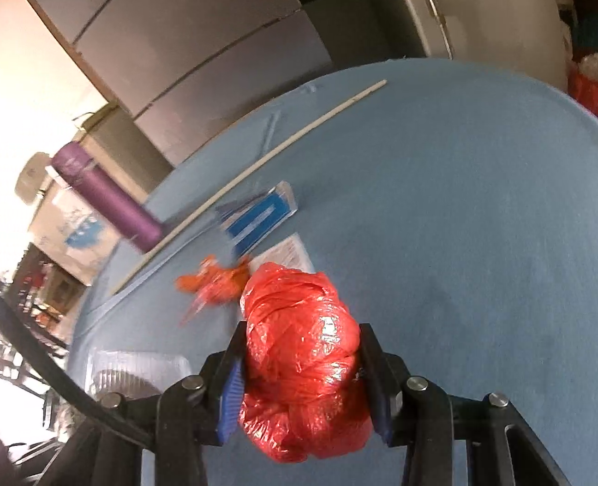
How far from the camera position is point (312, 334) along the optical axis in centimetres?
9.6

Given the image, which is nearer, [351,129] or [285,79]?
[351,129]

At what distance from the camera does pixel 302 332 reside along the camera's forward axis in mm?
96

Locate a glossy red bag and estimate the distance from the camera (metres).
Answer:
[303,363], 0.092 metres

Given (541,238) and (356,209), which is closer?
(541,238)

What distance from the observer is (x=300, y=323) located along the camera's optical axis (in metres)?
0.098

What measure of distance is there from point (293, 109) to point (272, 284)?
0.463 m

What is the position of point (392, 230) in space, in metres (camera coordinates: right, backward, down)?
(0.075, -0.218, -0.011)

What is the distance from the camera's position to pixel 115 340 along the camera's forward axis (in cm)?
32.2

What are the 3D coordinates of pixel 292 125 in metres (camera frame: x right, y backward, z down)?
(-0.010, -0.442, -0.194)

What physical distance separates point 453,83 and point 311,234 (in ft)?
1.017

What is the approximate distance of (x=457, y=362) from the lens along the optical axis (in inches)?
5.35

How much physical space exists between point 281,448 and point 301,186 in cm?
27.0

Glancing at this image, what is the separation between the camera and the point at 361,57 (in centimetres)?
109.3

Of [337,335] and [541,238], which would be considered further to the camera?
[541,238]

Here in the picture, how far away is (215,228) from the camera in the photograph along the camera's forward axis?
352mm

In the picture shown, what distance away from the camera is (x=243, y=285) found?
0.243 meters

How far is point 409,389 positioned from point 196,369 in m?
0.208
